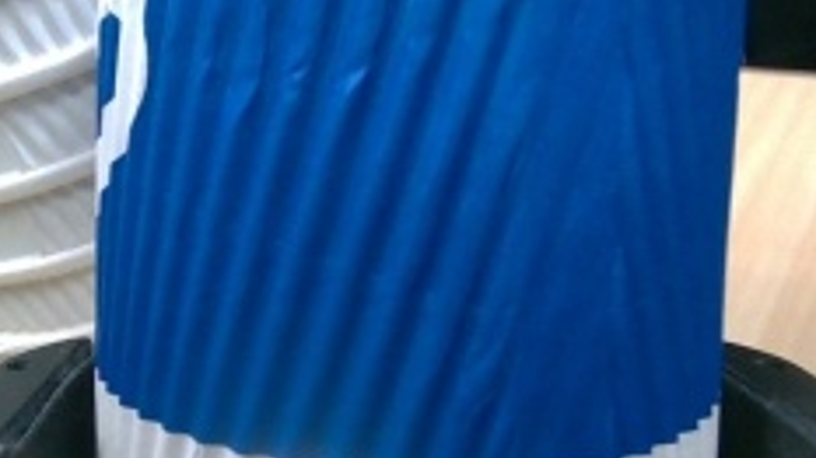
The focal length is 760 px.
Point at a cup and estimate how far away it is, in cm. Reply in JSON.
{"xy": [411, 260], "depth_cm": 5.5}
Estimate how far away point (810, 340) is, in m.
0.280
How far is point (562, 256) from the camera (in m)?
0.055
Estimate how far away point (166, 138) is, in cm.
6.1
